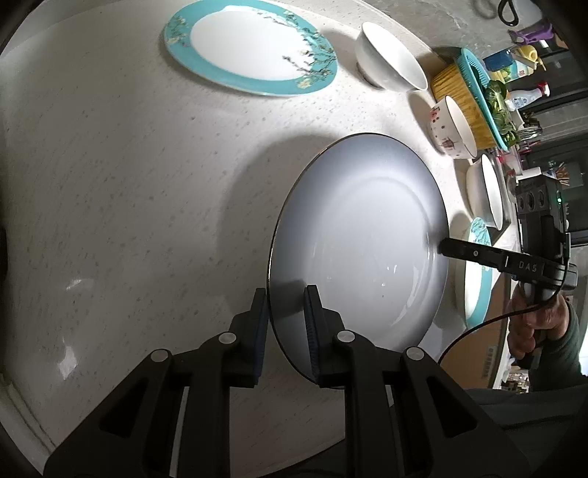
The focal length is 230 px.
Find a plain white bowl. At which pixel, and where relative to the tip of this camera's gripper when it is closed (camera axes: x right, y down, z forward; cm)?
(389, 57), offset (18.3, -35.7, 15.8)

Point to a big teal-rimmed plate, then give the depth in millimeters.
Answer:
(249, 47), 175 millimeters

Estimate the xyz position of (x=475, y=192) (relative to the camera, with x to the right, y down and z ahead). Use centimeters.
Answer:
(41.6, -9.7, 37.7)

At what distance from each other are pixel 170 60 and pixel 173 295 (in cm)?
20.3

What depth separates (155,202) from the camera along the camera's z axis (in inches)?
5.56

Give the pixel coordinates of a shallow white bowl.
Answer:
[485,192]

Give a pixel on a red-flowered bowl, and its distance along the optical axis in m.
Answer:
(453, 127), 0.293 m

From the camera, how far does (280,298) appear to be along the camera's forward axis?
12.7cm

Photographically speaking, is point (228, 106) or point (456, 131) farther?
point (456, 131)

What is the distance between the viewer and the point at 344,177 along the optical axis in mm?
149

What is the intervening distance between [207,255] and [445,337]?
39.1cm

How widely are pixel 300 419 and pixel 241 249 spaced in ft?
0.557

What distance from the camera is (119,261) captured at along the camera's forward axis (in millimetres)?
125

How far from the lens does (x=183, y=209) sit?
151 millimetres

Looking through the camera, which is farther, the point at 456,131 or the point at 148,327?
the point at 456,131

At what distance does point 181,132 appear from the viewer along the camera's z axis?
0.151 metres

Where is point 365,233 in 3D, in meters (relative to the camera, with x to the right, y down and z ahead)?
(0.054, -0.002, 0.157)

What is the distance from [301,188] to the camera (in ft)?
0.443

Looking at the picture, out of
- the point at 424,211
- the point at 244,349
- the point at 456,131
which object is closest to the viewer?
the point at 244,349

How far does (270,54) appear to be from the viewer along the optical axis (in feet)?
0.613

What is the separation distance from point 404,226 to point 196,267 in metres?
0.168

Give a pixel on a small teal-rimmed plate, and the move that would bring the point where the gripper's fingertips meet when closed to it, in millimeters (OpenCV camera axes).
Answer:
[477,272], offset (421, 48, 245)
